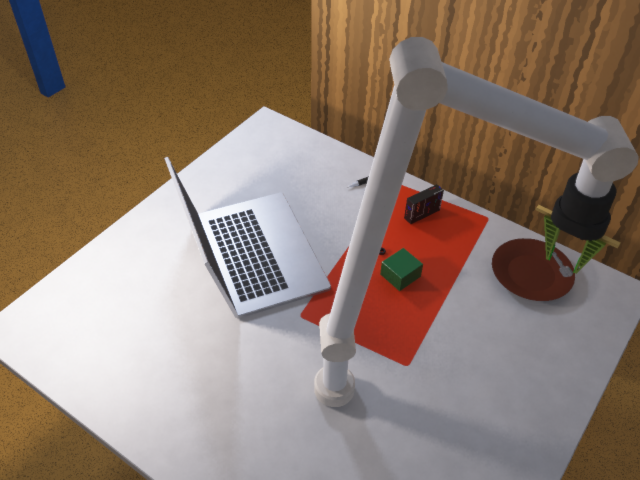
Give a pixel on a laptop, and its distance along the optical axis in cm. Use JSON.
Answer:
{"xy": [255, 252], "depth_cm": 160.6}

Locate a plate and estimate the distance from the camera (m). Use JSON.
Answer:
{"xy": [531, 270], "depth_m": 1.592}

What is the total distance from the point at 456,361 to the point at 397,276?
0.737 feet

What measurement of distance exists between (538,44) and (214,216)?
2.876 ft

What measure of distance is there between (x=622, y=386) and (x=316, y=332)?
120.9 cm

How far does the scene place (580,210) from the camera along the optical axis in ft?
3.244

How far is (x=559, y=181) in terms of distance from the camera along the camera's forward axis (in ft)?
6.083

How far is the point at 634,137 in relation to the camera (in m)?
1.648

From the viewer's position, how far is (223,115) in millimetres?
3060

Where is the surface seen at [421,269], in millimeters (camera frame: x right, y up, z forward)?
(228, -66, 1557)

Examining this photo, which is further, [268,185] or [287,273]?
[268,185]

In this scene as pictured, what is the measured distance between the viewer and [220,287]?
1.394 m

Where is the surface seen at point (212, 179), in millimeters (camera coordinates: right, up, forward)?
(-277, 156, 1788)

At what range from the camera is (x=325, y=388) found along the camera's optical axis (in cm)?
134.2

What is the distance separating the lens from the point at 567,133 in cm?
89.0

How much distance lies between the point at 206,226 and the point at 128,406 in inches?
19.01

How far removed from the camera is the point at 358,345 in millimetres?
1452

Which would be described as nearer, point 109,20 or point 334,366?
point 334,366

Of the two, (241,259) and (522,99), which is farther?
(241,259)
